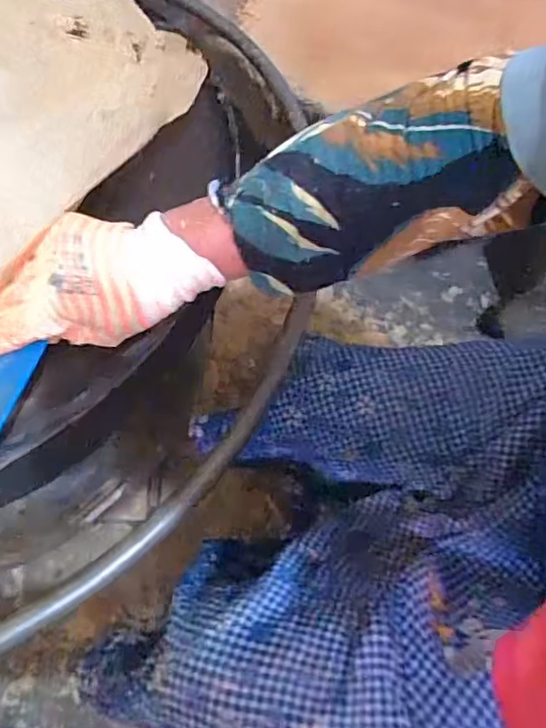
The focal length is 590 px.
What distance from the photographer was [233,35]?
686 millimetres

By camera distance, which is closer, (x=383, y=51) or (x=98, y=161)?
(x=98, y=161)

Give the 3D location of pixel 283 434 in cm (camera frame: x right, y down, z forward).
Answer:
(0.8, 5.8, 55.6)

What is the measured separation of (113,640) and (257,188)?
1.440 feet

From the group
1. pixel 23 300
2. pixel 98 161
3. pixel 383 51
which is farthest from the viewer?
pixel 383 51

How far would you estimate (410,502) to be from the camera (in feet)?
1.805

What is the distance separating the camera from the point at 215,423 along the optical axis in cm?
62.2

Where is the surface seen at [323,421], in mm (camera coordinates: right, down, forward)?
(44, 45, 548)

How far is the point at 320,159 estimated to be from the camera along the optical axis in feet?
1.136

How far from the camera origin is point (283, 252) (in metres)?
0.371

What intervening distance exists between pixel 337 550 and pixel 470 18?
96.8cm

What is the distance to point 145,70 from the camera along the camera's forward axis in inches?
21.68

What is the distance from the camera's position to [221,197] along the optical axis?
1.200 feet

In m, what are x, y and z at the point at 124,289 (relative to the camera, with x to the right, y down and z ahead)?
(-0.092, -0.048, 0.359)

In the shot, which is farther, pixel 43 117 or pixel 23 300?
pixel 43 117

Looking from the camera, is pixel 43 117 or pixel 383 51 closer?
pixel 43 117

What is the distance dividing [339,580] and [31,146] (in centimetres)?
45.7

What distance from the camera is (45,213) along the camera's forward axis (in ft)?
1.589

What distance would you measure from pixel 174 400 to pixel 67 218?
0.660m

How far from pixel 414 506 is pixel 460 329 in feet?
2.181

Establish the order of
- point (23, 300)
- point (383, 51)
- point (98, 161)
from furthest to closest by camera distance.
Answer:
point (383, 51) → point (98, 161) → point (23, 300)

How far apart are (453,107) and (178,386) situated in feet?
2.504

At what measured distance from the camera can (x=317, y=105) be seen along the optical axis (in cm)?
69.5
